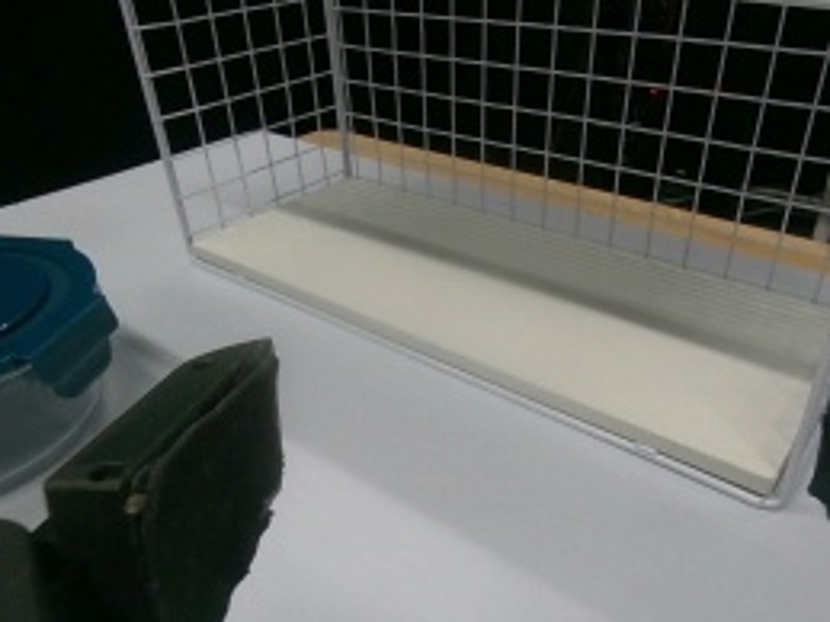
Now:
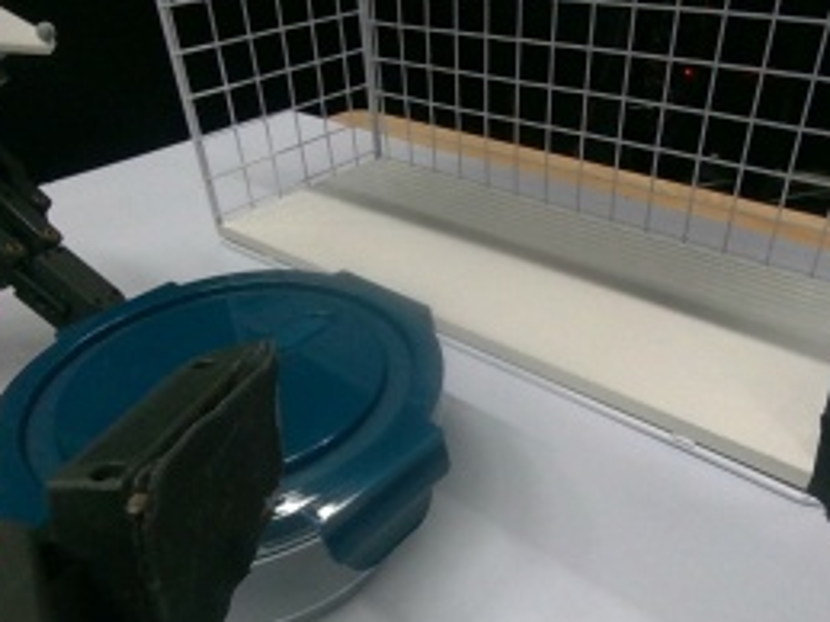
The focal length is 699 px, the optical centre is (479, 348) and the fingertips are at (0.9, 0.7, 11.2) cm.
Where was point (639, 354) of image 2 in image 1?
[602, 366]
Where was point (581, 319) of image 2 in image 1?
[547, 333]
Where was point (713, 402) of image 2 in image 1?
[674, 412]
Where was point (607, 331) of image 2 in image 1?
[571, 345]
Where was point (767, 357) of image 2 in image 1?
[725, 367]
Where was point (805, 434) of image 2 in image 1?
[765, 441]
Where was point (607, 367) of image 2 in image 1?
[571, 379]
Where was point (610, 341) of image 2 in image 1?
[574, 354]
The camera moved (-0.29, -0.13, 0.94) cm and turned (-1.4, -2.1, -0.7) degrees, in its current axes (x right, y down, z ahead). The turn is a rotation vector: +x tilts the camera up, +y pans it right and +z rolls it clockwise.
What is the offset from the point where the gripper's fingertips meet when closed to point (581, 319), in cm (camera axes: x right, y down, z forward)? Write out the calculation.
In image 1: (547, 333)
Lens distortion: small
Without the rotation = (547, 333) rotated by (1.4, 2.1, 0.7) degrees = (573, 317)
Parallax in x = 573 - 581 = -8 px, too small to triangulate
Estimated depth ≈ 36.6 cm
Right of the camera = (x - centre x) · depth / focal length = (581 - 479) · 36.6 / 699 = 5.3 cm
Down from the camera = (y - centre y) · depth / focal length = (319 - 348) · 36.6 / 699 = -1.5 cm
Offset = (right, down, depth) - fingertips = (5.3, -1.5, 36.6) - (0.9, 0.7, 11.2) = (4.4, -2.2, 25.4) cm
Between the fingers? no
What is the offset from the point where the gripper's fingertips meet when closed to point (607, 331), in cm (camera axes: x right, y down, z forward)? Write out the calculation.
In image 1: (571, 345)
Lens distortion: small, but the parallax is too slight for a reliable depth
Estimated depth ≈ 35.4 cm
Right of the camera = (x - centre x) · depth / focal length = (607 - 479) · 35.4 / 699 = 6.5 cm
Down from the camera = (y - centre y) · depth / focal length = (331 - 348) · 35.4 / 699 = -0.9 cm
Offset = (right, down, depth) - fingertips = (6.5, -0.9, 35.4) - (0.9, 0.7, 11.2) = (5.6, -1.6, 24.2) cm
Between the fingers? no
